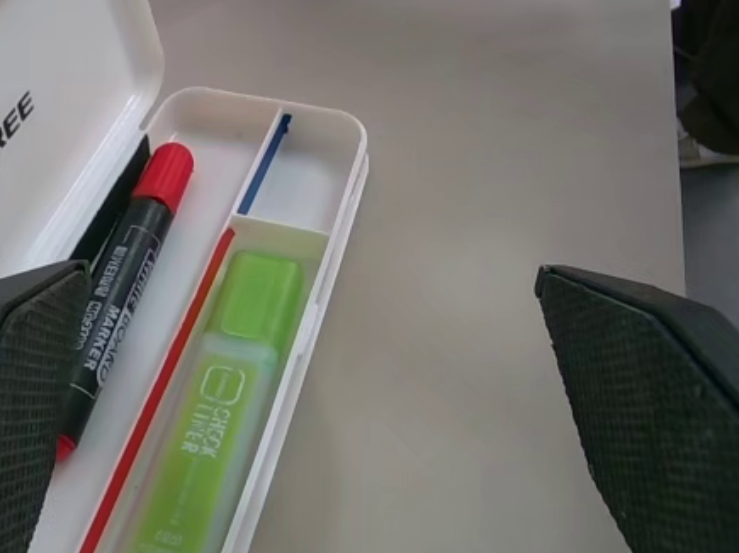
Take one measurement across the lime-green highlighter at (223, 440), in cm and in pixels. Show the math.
Real span ≈ 2.5 cm
Opposite edges: (174, 423), (250, 450)
Span in the image = √((250 − 174)² + (450 − 423)²) = 81 px
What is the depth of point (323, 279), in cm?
23.2
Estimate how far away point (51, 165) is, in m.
0.242
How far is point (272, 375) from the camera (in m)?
0.216
